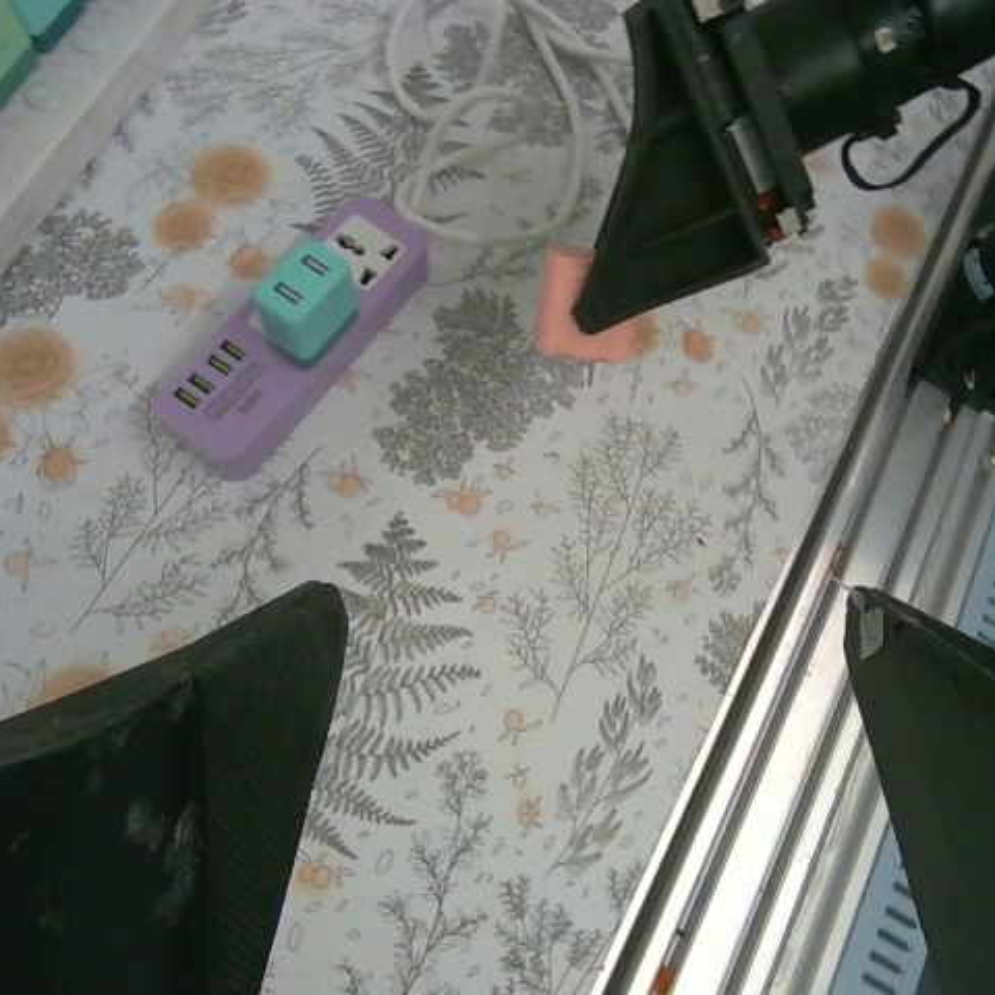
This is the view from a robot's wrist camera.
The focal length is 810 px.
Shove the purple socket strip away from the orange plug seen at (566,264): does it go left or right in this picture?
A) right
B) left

B) left

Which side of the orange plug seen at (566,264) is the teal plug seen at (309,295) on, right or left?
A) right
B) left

B) left

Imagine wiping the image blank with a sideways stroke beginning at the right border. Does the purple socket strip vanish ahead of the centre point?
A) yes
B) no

B) no

